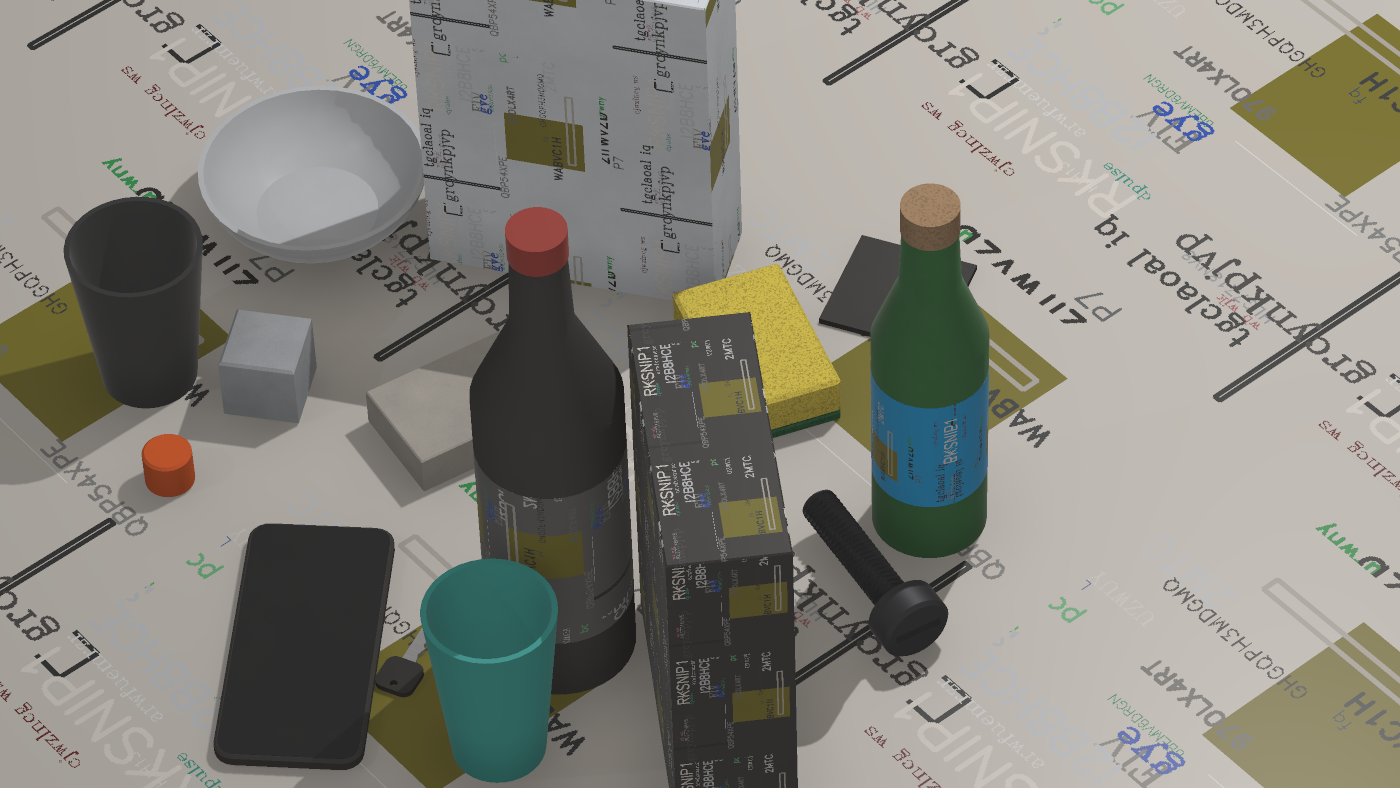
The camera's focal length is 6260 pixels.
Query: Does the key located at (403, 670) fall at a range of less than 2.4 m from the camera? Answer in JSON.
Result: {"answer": false}
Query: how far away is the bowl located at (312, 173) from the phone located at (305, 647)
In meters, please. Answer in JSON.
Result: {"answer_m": 0.34}
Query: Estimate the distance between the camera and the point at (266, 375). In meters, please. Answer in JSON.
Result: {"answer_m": 3.28}
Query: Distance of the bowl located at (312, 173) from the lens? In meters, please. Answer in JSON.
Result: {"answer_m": 3.43}
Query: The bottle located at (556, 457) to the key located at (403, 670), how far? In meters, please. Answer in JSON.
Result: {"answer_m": 0.20}
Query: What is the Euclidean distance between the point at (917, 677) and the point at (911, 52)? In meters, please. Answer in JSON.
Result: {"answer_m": 0.45}
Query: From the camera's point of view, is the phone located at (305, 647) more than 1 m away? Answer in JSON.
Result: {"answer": true}
